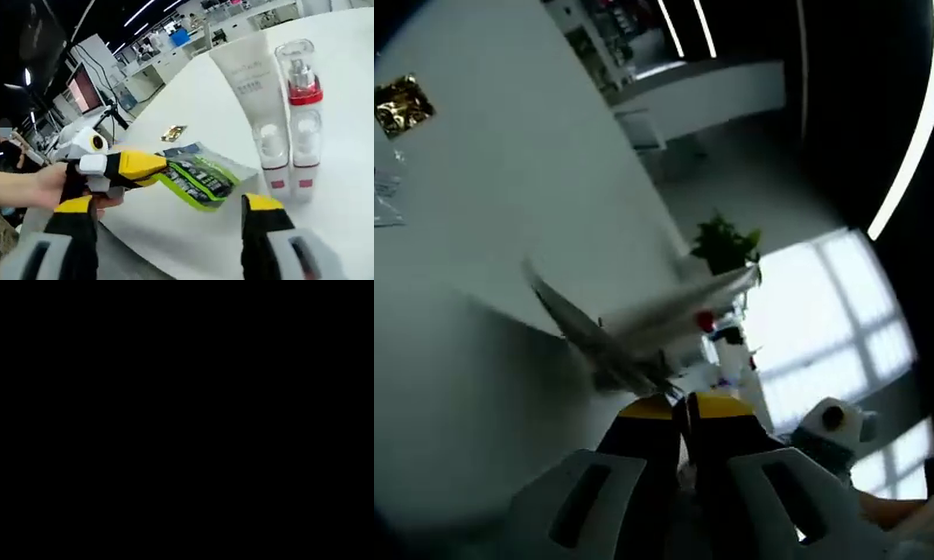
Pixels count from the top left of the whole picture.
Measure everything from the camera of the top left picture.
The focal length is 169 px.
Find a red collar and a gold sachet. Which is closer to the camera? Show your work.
Red collar: pixel (306, 97), depth ~ 10.9 cm
Gold sachet: pixel (173, 132), depth ~ 48.1 cm
Depths: 10.9 < 48.1
Closer to the camera: red collar
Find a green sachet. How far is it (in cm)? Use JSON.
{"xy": [197, 180], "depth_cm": 14.9}
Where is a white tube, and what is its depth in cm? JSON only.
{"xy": [254, 96], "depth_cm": 15.1}
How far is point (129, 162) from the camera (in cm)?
16.7
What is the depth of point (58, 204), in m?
0.18
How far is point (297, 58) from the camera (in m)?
0.10
